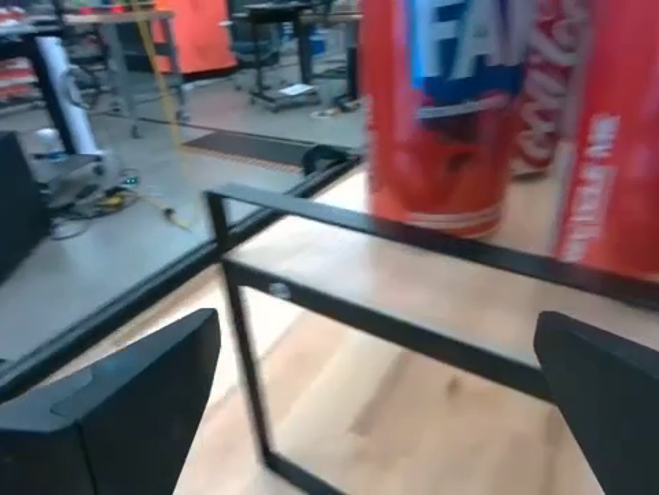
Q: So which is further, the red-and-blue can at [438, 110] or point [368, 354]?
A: That's point [368, 354].
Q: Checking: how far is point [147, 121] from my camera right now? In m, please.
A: It's 4.52 m away.
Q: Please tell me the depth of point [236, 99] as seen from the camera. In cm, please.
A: I'd say 512 cm.
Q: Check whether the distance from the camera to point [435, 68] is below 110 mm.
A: nope
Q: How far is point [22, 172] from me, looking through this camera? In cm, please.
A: Roughly 234 cm.
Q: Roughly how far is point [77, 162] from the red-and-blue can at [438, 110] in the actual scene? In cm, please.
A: Straight line: 360 cm.
